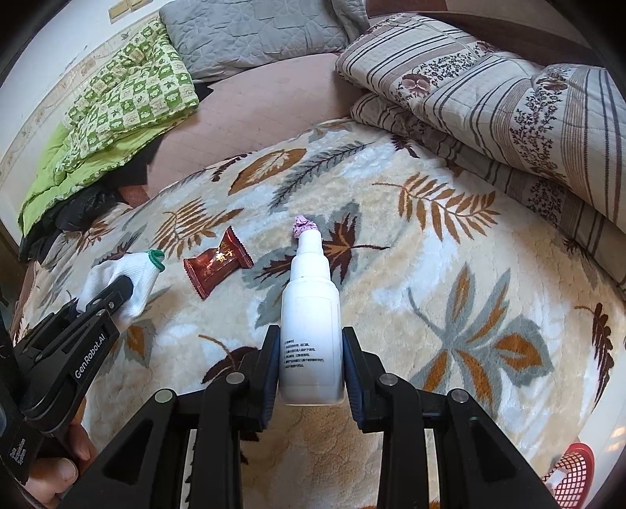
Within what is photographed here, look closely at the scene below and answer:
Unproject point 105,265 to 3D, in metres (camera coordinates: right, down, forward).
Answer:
(-0.168, -0.004, 0.145)

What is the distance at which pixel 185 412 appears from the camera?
6.1 cm

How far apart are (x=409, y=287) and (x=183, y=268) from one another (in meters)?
0.258

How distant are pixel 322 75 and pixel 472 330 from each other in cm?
63.1

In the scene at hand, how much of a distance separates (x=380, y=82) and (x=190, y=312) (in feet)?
1.590

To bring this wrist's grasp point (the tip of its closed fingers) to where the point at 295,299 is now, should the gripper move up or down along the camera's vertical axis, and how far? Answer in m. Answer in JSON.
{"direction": "up", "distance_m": 0.023}

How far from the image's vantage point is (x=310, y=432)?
13.7 cm

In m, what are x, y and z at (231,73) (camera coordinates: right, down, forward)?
(-0.209, -0.529, 0.456)

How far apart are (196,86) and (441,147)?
58.3 cm

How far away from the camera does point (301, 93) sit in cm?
47.0

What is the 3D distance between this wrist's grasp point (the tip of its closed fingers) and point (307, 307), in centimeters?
3.1

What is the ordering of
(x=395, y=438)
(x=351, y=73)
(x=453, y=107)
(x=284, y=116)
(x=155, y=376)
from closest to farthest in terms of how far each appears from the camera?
(x=395, y=438)
(x=155, y=376)
(x=453, y=107)
(x=351, y=73)
(x=284, y=116)

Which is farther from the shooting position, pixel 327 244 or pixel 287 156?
pixel 287 156

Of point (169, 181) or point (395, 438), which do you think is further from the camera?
point (169, 181)

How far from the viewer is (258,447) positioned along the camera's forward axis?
13.3cm

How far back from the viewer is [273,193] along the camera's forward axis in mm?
338

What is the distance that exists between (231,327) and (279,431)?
0.106m

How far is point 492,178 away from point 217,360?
16.94 inches

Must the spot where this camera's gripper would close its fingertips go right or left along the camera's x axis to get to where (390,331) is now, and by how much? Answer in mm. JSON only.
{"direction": "right", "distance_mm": 63}

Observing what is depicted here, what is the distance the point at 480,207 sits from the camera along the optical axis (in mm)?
240

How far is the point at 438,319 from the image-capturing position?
0.172 m

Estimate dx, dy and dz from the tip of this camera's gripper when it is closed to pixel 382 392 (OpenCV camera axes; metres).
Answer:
(0.023, 0.004, -0.059)

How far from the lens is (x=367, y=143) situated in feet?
1.265

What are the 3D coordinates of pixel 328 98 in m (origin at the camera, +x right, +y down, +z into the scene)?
(0.049, -0.430, 0.486)

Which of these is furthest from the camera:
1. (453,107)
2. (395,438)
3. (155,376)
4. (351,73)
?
(351,73)

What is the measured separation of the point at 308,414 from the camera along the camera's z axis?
14.6 cm

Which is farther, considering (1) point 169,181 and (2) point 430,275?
(1) point 169,181
